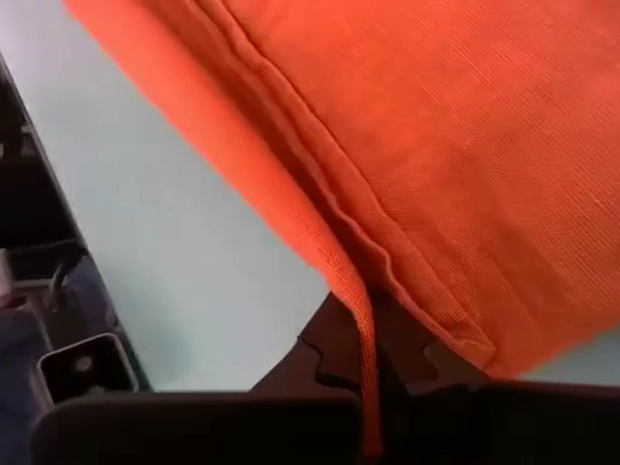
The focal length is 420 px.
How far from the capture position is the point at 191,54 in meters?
0.157

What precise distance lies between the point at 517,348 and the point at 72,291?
276 millimetres

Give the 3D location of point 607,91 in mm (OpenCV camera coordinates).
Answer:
(70, -33, 98)

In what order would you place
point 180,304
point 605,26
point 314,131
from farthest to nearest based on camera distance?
1. point 180,304
2. point 314,131
3. point 605,26

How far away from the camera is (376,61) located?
0.417ft

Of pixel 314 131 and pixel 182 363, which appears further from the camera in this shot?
pixel 182 363

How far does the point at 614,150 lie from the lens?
100mm

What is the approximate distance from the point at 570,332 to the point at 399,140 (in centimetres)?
7.0

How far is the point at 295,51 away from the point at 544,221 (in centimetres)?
9.3

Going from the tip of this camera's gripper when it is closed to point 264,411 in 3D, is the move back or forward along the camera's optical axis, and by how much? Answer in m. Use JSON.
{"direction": "back", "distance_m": 0.074}

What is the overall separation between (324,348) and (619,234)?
0.080 m

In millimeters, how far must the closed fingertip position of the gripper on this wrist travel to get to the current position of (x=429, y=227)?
35

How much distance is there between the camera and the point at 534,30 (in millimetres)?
103

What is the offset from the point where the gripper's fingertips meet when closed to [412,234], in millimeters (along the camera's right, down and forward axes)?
(21, -18, 16)

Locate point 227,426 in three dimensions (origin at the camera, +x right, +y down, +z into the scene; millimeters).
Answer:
(-7, 16, 35)

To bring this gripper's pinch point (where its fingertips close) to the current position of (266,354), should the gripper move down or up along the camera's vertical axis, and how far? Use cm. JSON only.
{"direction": "down", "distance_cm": 3.5}

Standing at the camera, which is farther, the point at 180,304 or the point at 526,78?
the point at 180,304

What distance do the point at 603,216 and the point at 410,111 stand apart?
0.188 feet

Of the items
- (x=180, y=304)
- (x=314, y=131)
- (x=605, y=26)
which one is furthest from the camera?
(x=180, y=304)

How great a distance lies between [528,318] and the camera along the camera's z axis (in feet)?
0.373

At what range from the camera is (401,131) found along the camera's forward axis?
127mm

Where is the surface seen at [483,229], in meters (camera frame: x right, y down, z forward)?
(0.048, -0.001, 0.117)

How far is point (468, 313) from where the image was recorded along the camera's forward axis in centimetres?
11.9

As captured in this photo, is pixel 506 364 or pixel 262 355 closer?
pixel 506 364

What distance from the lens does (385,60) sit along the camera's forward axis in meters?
0.125

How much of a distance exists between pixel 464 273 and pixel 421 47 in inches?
2.56

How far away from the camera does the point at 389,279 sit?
4.86 inches
